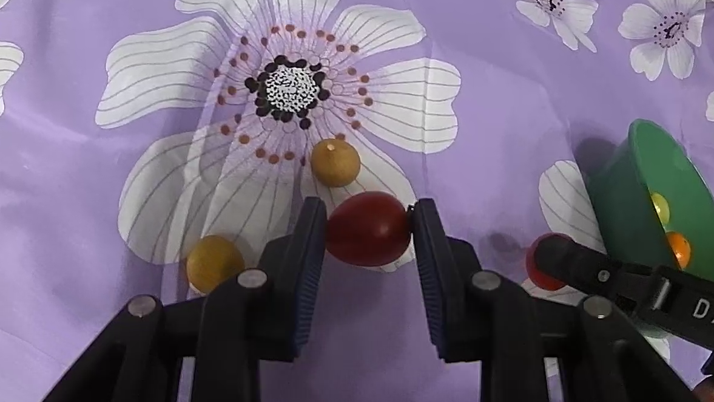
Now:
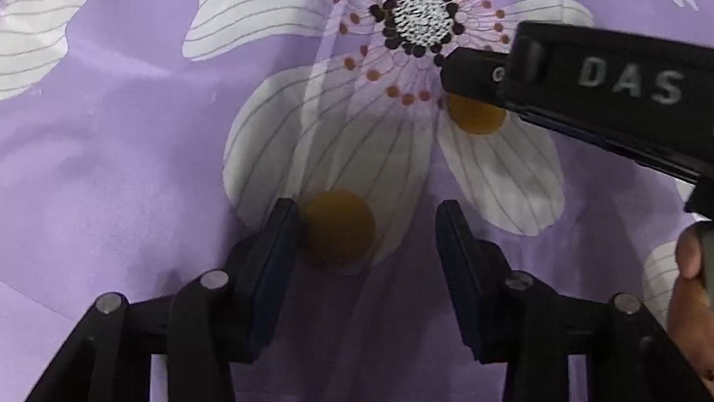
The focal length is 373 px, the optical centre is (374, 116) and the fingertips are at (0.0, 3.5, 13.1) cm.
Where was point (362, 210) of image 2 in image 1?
[231, 251]
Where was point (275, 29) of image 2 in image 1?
[164, 103]
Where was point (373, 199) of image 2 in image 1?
[241, 242]
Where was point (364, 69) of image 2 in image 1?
[237, 134]
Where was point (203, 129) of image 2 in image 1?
[109, 185]
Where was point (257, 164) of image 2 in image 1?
[141, 213]
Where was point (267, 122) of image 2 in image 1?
[151, 178]
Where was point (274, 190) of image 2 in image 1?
[159, 234]
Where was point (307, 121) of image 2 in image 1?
[189, 177]
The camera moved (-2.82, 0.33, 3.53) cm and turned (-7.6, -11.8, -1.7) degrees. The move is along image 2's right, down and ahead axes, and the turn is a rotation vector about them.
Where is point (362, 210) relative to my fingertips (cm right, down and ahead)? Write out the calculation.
In image 1: (231, 251)
Lens distortion: too large to triangulate
Depth ≈ 13.4 cm
Right of the camera = (x - centre x) × depth / focal length = (362 - 374) × 13.4 / 373 = -0.4 cm
Down from the camera = (y - centre y) × depth / focal length = (210 - 116) × 13.4 / 373 = 3.4 cm
Offset = (right, down, depth) - fingertips = (-0.4, 3.4, 13.4) - (0.0, 3.5, 13.1) = (-0.4, -0.1, 0.3) cm
Between the fingers? yes
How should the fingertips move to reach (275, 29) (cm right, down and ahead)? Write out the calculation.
In image 1: (164, 103)
Lens distortion: too large to triangulate
Depth ≈ 13.8 cm
Right of the camera ≈ -3.8 cm
Down from the camera ≈ -3.4 cm
Offset = (right, down, depth) - fingertips = (-3.8, -3.4, 13.8) - (0.0, 3.5, 13.1) = (-3.8, -6.9, 0.7) cm
Between the fingers? no
